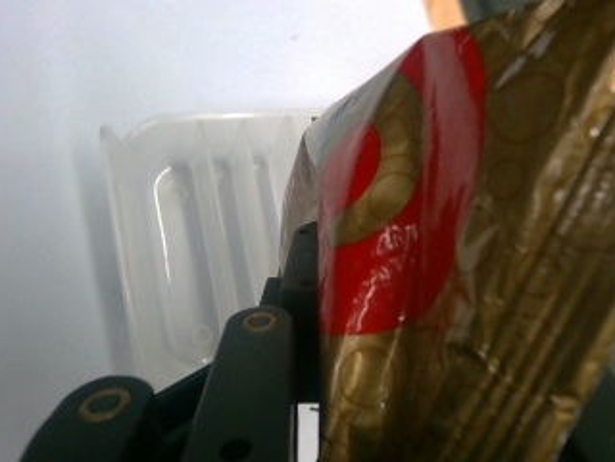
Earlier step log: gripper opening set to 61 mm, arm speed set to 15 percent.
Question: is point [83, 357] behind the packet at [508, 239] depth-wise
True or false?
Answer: true

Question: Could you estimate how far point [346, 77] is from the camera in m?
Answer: 0.324 m

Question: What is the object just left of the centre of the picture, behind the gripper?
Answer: It is a clear, ridged plastic tray.

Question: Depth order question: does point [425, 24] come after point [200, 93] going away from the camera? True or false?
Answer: true

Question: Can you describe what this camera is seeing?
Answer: A shiny packet takes up much of the right side of the view, close to the dark jointed parts of a gripper. Behind them, a translucent plastic tray with ridges rests on a pale surface.

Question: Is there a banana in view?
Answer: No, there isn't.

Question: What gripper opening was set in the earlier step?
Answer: 61 mm

